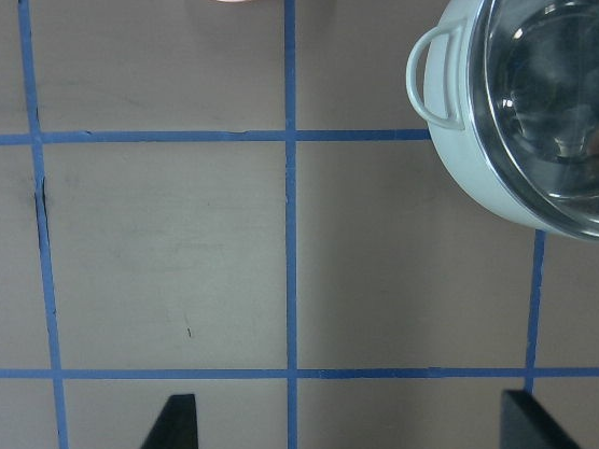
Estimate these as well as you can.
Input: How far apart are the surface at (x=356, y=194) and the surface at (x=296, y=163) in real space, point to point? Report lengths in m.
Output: 0.063 m.
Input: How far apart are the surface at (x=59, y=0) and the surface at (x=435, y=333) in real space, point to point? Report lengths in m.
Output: 0.471 m.
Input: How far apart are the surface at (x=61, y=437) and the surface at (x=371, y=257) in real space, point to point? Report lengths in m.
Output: 0.372 m.
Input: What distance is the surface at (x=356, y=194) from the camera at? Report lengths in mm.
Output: 473 mm.
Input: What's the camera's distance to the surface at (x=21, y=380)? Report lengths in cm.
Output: 51.4 cm.
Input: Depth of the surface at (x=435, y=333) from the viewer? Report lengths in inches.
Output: 19.4 in.
